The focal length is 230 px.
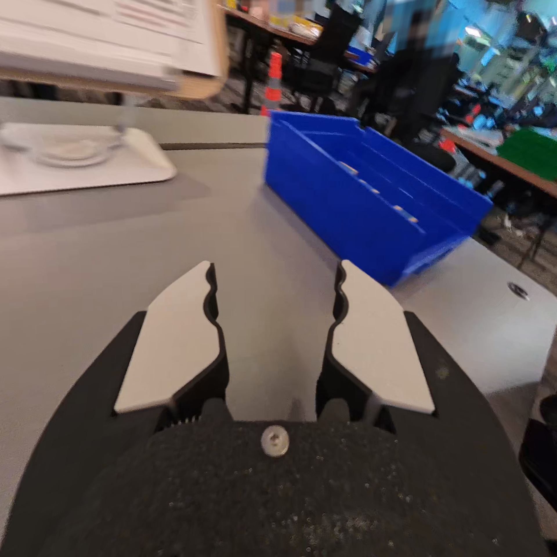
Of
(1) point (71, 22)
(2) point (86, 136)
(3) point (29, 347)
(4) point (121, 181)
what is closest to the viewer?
(3) point (29, 347)

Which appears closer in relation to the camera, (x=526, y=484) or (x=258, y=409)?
(x=526, y=484)

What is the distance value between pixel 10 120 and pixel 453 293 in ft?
2.246

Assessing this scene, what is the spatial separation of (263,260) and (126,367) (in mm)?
224

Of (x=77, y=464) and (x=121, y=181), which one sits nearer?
(x=77, y=464)

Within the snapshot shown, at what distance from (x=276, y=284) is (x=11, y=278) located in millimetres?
234

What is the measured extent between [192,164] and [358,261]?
1.015ft

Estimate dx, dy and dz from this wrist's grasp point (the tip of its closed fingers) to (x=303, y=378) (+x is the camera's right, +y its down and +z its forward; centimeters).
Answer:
(2.4, 9.8, 6.3)

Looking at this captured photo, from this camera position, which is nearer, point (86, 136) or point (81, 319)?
point (81, 319)

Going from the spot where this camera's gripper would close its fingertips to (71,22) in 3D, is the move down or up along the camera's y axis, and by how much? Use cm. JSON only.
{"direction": "up", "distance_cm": 20.3}

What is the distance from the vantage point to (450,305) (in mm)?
323

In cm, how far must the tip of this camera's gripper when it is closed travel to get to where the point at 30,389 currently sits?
18.4

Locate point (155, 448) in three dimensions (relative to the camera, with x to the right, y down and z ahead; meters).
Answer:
(-0.025, 0.035, 0.048)

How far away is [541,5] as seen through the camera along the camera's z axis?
155.56 inches

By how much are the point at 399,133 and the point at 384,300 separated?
2251 millimetres

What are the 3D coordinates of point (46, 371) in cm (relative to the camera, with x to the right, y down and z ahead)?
(-16.2, 6.5, 16.3)

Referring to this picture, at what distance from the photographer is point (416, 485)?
1.70 inches

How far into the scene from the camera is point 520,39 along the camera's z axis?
4189mm

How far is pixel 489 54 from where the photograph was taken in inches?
174.84

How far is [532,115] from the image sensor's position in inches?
126.76

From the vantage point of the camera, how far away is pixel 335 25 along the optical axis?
2.067 meters

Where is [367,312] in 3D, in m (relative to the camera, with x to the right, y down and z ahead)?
(0.034, 0.013, 0.088)

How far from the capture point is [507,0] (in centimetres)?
418.1

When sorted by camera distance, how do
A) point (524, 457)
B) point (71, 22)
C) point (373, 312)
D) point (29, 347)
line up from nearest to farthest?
point (373, 312), point (29, 347), point (71, 22), point (524, 457)

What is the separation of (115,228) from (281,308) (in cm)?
20.5

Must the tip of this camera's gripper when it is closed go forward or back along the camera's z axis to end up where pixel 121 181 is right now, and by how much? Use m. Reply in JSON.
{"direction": "forward", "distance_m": 0.163}

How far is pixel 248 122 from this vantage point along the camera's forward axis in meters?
0.578
